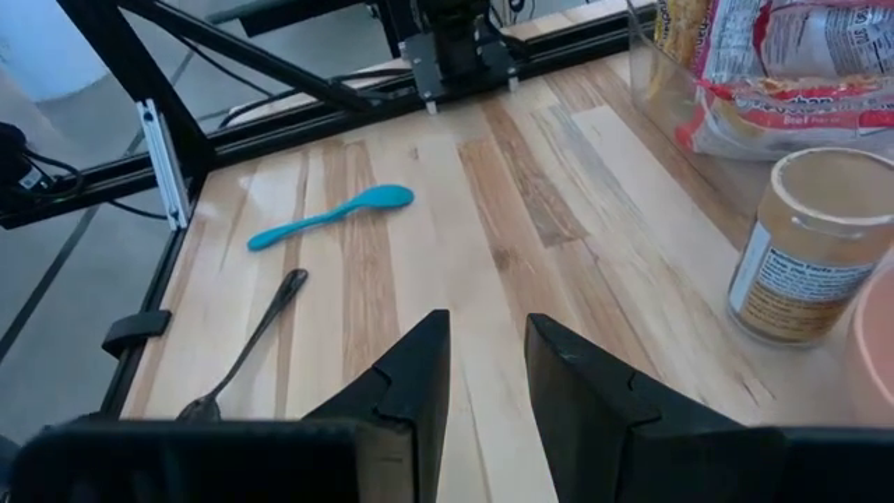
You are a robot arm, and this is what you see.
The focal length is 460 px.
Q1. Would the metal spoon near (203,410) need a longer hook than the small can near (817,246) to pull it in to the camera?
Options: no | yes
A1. yes

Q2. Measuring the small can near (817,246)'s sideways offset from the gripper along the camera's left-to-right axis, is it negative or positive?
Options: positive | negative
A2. positive

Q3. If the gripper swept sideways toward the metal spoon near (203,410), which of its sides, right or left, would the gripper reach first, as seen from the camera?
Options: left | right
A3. right

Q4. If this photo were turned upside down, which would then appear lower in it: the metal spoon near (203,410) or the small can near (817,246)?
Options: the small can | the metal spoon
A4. the small can

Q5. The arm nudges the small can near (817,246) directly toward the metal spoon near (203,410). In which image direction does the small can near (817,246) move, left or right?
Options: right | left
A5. left

